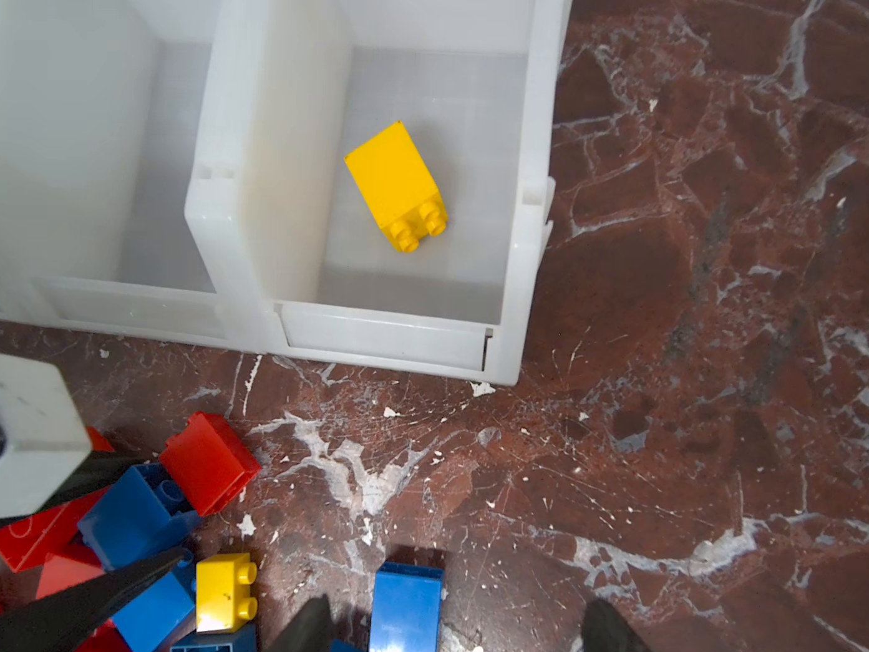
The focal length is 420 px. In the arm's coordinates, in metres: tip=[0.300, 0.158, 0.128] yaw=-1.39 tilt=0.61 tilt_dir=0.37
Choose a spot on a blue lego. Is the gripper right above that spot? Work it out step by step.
Blue lego: pixel (406, 609)
Spot straight below the gripper: (478, 517)
Offset right in the image ≈ -0.033 m
Offset up in the image ≈ -0.037 m
Image right, in the arm's axes = (cos(yaw), sin(yaw)) = (cos(-1.39), sin(-1.39)) = (0.180, -0.984)
Image up, in the arm's axes = (-sin(yaw), cos(yaw)) = (0.984, 0.180)
Move = offset right * image right + offset up * image up = -0.033 * (0.180, -0.984) + (-0.037) * (0.984, 0.180) = (-0.042, 0.026) m
New position = tip + move = (0.300, 0.158) + (-0.042, 0.026) = (0.258, 0.184) m
Distance to move = sqrt((-0.042)^2 + 0.026^2) = 0.049 m
Lined up (within 0.02 m)? 0.049 >= 0.02, so no
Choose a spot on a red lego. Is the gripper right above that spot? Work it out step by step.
Red lego: pixel (206, 458)
Spot straight below the gripper: (478, 517)
Offset right in the image ≈ -0.136 m
Offset up in the image ≈ 0.027 m
Image right, in the arm's axes = (cos(yaw), sin(yaw)) = (cos(-1.39), sin(-1.39)) = (0.180, -0.984)
Image up, in the arm's axes = (-sin(yaw), cos(yaw)) = (0.984, 0.180)
Move = offset right * image right + offset up * image up = -0.136 * (0.180, -0.984) + 0.027 * (0.984, 0.180) = (0.002, 0.139) m
New position = tip + move = (0.300, 0.158) + (0.002, 0.139) = (0.302, 0.297) m
Distance to move = sqrt(0.002^2 + 0.139^2) = 0.139 m
Lined up (within 0.02 m)? 0.139 >= 0.02, so no
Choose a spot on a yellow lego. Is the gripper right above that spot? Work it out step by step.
Yellow lego: pixel (385, 165)
Spot straight below the gripper: (478, 517)
Offset right in the image ≈ -0.039 m
Offset up in the image ≈ 0.155 m
Image right, in the arm's axes = (cos(yaw), sin(yaw)) = (cos(-1.39), sin(-1.39)) = (0.180, -0.984)
Image up, in the arm's axes = (-sin(yaw), cos(yaw)) = (0.984, 0.180)
Move = offset right * image right + offset up * image up = -0.039 * (0.180, -0.984) + 0.155 * (0.984, 0.180) = (0.145, 0.066) m
New position = tip + move = (0.300, 0.158) + (0.145, 0.066) = (0.445, 0.224) m
Distance to move = sqrt(0.145^2 + 0.066^2) = 0.159 m
Lined up (within 0.02 m)? 0.159 >= 0.02, so no
